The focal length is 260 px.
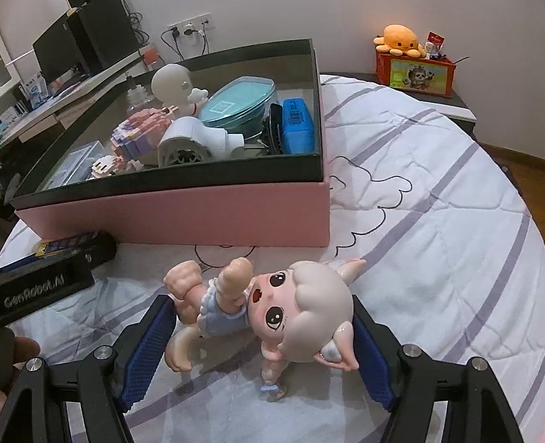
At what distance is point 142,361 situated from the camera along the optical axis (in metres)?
0.071

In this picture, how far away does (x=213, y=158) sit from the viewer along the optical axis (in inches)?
6.02

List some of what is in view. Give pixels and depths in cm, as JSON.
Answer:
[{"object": "plush octopus", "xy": [400, 40], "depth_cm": 73.3}, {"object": "quilt", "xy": [452, 217], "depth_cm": 13.5}, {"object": "pink box", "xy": [175, 217], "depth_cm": 13.5}, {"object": "sheep doll", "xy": [273, 315], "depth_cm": 8.9}]

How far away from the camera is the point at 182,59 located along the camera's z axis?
3.715ft

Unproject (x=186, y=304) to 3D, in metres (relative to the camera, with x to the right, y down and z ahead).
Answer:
(-0.037, 0.036, 0.105)

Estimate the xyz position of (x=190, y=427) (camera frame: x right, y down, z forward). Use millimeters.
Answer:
(-35, 93, 88)

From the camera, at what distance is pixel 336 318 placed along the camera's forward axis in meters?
0.086

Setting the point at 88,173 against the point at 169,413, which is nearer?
the point at 169,413

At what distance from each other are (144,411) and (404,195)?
7.58 inches

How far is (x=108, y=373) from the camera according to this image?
5.9 cm

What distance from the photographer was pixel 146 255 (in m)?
0.157

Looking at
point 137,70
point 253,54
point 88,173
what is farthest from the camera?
point 137,70

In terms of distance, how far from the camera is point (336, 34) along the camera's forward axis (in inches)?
37.09

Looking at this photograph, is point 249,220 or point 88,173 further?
point 88,173

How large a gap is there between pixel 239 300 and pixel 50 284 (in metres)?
0.096

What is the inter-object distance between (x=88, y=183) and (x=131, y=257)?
2.32 inches

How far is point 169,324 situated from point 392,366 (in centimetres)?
8.9

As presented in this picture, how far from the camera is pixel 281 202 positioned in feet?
0.388
